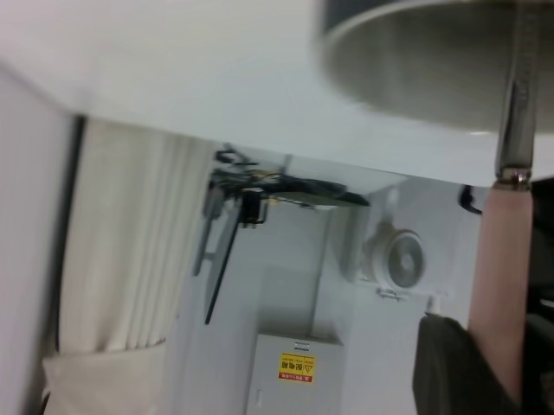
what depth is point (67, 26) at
~36.4cm
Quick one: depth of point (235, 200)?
~229.9cm
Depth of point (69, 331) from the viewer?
~71.2cm
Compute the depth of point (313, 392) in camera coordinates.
~332.8cm
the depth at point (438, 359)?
~10.1cm
